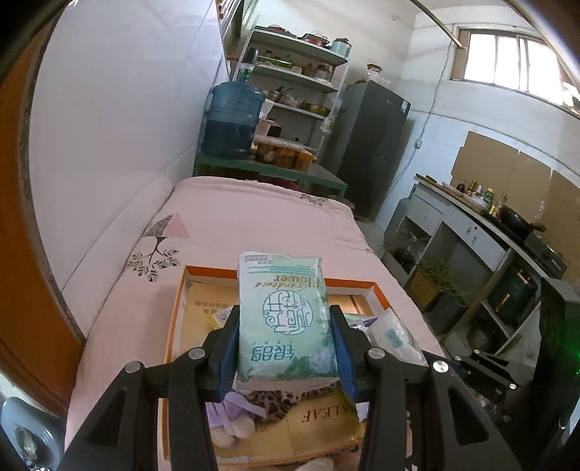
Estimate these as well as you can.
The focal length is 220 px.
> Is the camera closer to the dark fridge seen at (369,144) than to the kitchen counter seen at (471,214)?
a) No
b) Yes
a) No
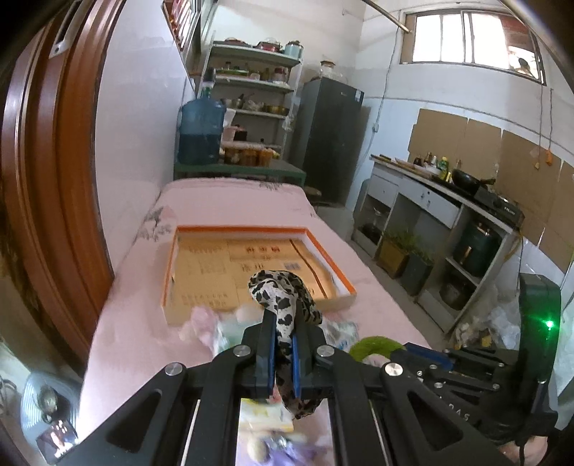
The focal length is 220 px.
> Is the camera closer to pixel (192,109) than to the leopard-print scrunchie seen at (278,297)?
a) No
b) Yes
a) No
